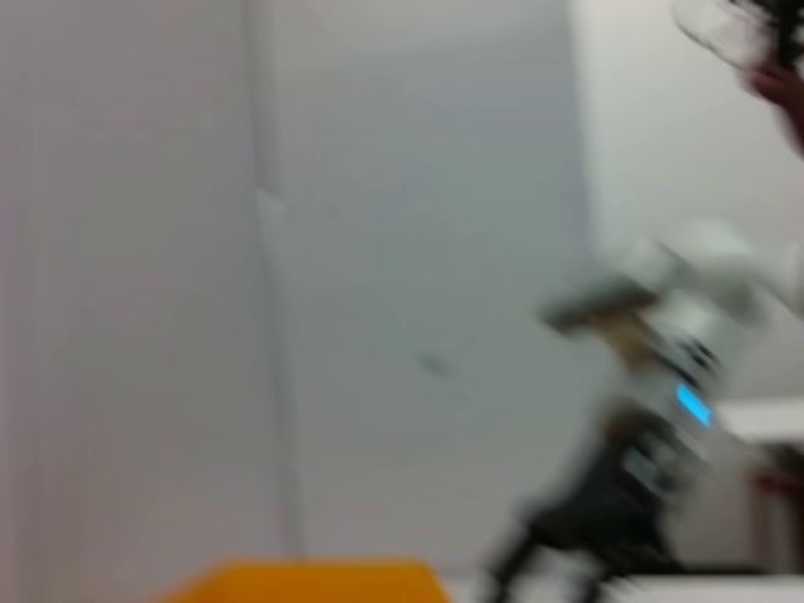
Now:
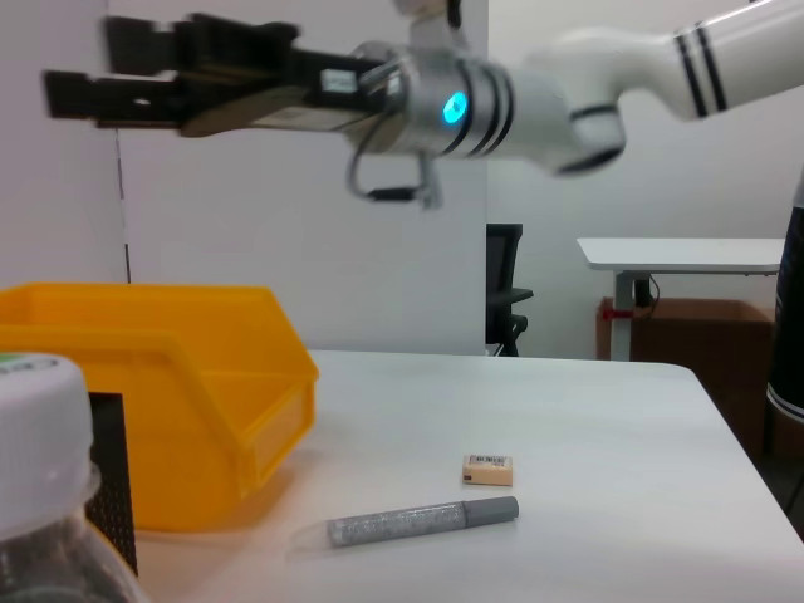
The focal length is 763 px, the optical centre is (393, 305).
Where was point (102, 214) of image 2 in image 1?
[304, 481]
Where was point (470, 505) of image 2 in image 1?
out of view
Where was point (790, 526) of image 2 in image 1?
out of view
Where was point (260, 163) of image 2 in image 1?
[433, 424]
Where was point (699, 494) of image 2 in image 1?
out of view
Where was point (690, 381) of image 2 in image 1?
out of view
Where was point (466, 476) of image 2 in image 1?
out of view
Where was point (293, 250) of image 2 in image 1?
[468, 500]
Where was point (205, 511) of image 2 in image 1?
out of view
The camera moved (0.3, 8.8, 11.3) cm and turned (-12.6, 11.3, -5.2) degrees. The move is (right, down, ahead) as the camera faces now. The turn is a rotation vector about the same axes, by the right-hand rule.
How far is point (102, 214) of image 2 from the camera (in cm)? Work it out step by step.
Same point in image 1: (304, 481)
Lens distortion: small
Corrected for the turn = (304, 481) rotated by (12.6, -11.3, 5.2) degrees = (141, 298)
Shift in y = 298 - 214 = 84 px
Pixels from centre = 298 - 305 = -7 px
Depth = (focal length * move down - pixels from centre * move ahead) / shift = (763 * 8.8 - (-7) * 11.3) / 84 = (6714.4 - (-79.1)) / 84 = 6793.5 / 84 = 80.9 cm
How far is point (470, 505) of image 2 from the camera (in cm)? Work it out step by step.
Same point in image 1: out of view, so can't triangulate
Estimated depth: about 43.7 cm
